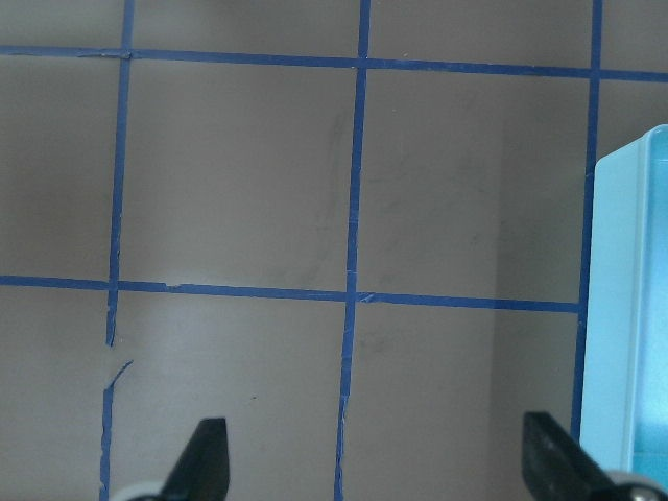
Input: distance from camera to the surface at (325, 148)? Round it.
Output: about 50 centimeters
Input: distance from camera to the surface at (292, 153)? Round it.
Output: about 50 centimeters
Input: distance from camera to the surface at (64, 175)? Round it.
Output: about 50 centimeters
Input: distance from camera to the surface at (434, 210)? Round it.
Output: about 49 centimeters
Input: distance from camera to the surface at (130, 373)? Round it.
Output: about 50 centimeters
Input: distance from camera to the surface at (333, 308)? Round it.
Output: about 50 centimeters
